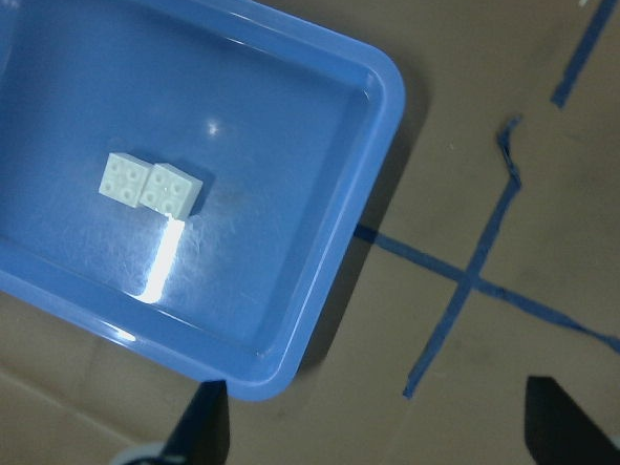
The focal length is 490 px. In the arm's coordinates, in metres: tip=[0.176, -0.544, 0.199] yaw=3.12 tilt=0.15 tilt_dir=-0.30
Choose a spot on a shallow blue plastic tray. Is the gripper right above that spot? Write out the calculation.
Shallow blue plastic tray: pixel (133, 58)
Where the gripper would land: (394, 278)
Offset right in the picture ≈ -0.195 m
Offset up in the picture ≈ 0.167 m
Picture right, in the arm's axes = (cos(yaw), sin(yaw)) = (cos(3.12), sin(3.12)) = (-1.000, 0.022)
Picture up, in the arm's axes = (-sin(yaw), cos(yaw)) = (-0.022, -1.000)
Move = offset right * picture right + offset up * picture up = -0.195 * (-1.000, 0.022) + 0.167 * (-0.022, -1.000) = (0.191, -0.171) m
Target = tip + move = (0.176, -0.544) + (0.191, -0.171) = (0.367, -0.715) m
Length of the move = sqrt(0.191^2 + (-0.171)^2) = 0.256 m
Lined up (within 0.02 m)? 0.256 >= 0.02, so no
